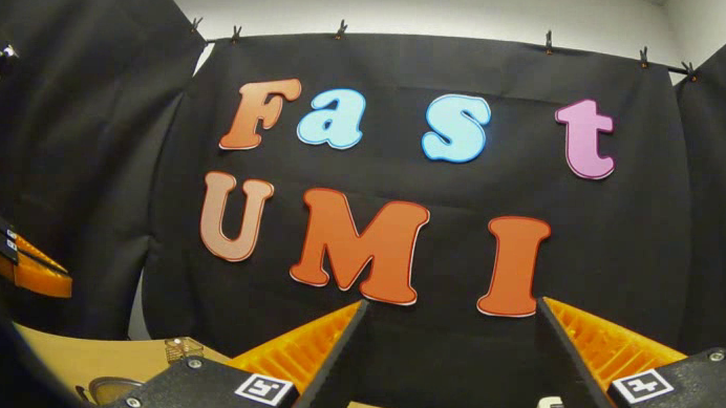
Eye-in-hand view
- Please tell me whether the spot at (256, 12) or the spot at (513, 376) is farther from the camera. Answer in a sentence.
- Of the spot at (256, 12) and the spot at (513, 376), the one with the larger depth is the spot at (256, 12).
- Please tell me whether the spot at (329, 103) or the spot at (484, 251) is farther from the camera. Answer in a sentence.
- Of the spot at (329, 103) and the spot at (484, 251), the one with the larger depth is the spot at (329, 103).
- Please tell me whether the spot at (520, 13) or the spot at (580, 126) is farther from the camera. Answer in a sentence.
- Of the spot at (520, 13) and the spot at (580, 126), the one with the larger depth is the spot at (520, 13).
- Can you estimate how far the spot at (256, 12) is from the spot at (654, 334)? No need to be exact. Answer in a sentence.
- The Euclidean distance from the spot at (654, 334) to the spot at (256, 12) measures 3144 millimetres.
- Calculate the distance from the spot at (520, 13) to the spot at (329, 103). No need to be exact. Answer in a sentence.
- The vector from the spot at (520, 13) to the spot at (329, 103) has a length of 1777 millimetres.
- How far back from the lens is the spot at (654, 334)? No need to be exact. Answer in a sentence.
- Looking through the camera, the spot at (654, 334) is about 581 millimetres away.
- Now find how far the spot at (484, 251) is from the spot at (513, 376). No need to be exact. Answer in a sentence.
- From the spot at (513, 376) to the spot at (484, 251) it is 403 millimetres.
